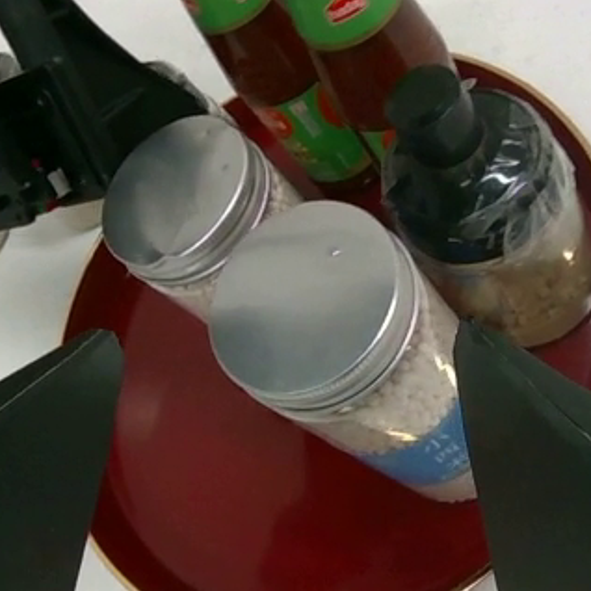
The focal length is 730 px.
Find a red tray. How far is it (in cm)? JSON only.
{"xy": [246, 530], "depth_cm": 33.3}
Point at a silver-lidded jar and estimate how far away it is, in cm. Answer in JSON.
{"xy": [333, 333], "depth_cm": 18.4}
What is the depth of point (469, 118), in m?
0.22
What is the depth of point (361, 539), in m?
0.31
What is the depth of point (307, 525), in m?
0.32
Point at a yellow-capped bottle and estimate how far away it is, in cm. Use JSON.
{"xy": [367, 32], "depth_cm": 26.0}
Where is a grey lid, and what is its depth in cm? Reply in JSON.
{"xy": [316, 292], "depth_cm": 19.1}
